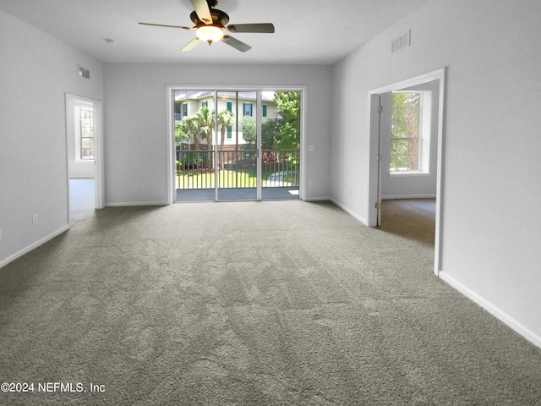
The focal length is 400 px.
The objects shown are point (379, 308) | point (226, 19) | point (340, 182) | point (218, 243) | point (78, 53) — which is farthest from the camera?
point (340, 182)

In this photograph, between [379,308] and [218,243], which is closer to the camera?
[379,308]

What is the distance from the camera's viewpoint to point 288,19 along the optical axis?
449 centimetres

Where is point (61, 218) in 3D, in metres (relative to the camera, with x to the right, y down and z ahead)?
(-2.84, 0.21, 5.39)

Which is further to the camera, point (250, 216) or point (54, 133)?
point (250, 216)

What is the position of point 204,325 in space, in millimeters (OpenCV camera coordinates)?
(-454, 836, 2719)

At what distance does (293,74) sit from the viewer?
7375mm

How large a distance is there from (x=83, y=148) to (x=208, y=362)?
11739 mm

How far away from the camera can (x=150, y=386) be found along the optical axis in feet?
6.67

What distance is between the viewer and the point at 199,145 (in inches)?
303

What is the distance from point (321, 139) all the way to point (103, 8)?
448cm

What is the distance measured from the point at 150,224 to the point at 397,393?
4513mm

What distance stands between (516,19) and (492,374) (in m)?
2.23

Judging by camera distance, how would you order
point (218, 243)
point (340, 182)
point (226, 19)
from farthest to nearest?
point (340, 182) → point (218, 243) → point (226, 19)

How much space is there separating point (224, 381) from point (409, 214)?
5.22m

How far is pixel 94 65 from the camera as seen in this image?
6.47 meters

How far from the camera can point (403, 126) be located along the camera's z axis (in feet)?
27.2

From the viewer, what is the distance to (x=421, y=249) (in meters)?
4.54

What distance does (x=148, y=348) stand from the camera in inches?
94.7

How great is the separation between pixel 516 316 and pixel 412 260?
1454 millimetres

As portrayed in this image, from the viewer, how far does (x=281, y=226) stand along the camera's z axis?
18.6 ft

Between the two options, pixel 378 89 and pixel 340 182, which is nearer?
pixel 378 89

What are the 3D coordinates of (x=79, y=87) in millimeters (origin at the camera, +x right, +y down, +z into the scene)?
(-2833, -1715, 5902)
